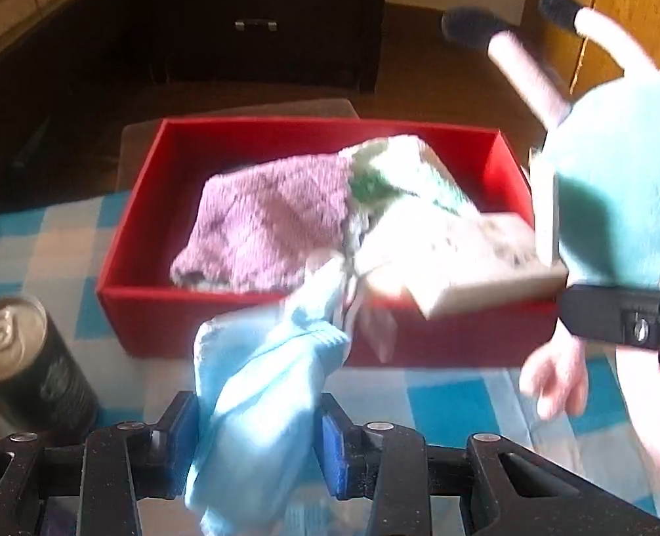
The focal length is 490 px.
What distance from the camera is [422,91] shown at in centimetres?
110.7

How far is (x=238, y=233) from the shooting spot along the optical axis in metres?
0.286

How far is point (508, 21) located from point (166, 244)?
1.319 metres

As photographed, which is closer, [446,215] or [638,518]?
[638,518]

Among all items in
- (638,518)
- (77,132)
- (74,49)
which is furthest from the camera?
(77,132)

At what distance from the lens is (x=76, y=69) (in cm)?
74.2

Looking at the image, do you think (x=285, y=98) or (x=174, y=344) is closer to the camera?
(x=174, y=344)

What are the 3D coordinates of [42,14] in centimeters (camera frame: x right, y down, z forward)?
(-43.2, -41.3, 60.2)

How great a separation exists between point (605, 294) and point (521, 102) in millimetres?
1167

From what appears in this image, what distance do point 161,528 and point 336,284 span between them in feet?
0.598

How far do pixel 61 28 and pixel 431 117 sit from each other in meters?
0.760

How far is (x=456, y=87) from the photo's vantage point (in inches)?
45.01

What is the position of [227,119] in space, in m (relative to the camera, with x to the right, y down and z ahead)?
(-0.079, -0.119, 0.374)

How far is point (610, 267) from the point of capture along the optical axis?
0.435ft

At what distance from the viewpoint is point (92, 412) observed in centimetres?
25.5

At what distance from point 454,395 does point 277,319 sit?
197mm

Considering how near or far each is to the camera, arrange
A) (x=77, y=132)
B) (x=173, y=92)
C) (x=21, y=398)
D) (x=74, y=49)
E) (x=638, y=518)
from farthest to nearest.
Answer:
(x=173, y=92)
(x=77, y=132)
(x=74, y=49)
(x=21, y=398)
(x=638, y=518)

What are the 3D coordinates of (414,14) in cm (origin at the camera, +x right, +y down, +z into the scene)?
(26.0, -71.7, 125.4)

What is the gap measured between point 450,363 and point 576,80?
0.930m

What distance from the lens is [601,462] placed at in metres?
0.274

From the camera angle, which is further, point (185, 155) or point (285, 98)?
point (285, 98)

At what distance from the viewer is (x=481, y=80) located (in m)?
1.186

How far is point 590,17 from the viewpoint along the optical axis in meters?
0.138
